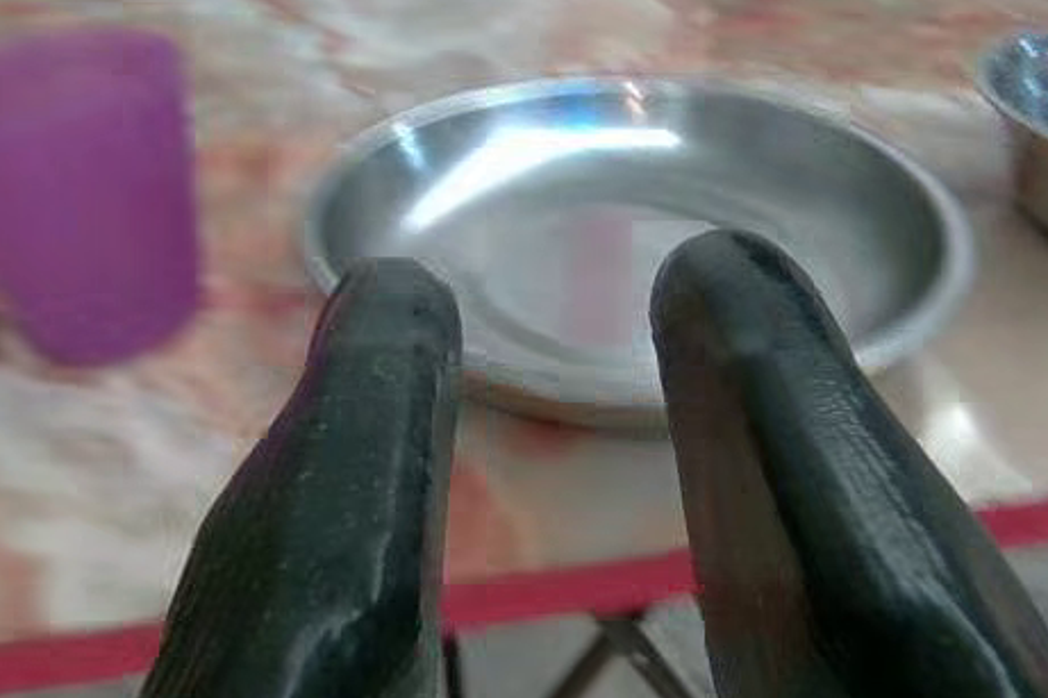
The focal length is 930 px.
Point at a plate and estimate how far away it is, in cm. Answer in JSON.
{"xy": [635, 223], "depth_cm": 31.9}
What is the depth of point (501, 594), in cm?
20.2
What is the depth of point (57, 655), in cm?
19.6
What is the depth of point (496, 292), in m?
0.29
